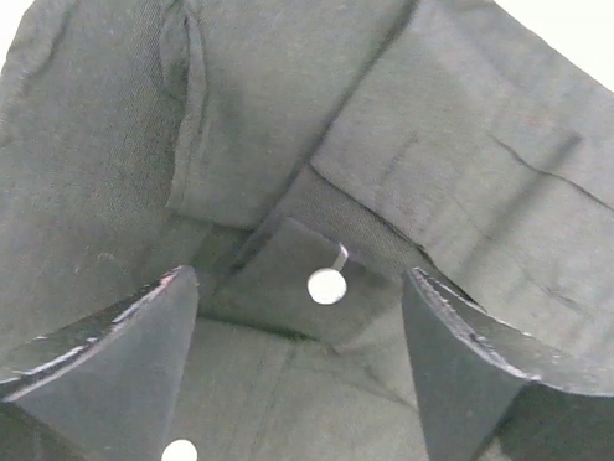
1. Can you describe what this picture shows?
Two gripper fingers reach in over a rumpled dark grey garment that has small white round spots like buttons on it.
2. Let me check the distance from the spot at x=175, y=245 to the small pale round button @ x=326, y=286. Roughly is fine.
5 cm
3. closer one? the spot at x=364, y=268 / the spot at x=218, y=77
The spot at x=218, y=77
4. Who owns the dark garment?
I can't tell from the photo who owns it.
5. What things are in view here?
Dark grey garment, white round button-like spots, two gripper fingers
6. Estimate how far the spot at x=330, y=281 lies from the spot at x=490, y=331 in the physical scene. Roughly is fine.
8 cm
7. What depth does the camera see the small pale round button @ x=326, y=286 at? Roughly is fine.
17 cm
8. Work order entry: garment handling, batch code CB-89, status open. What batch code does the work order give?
CB-89
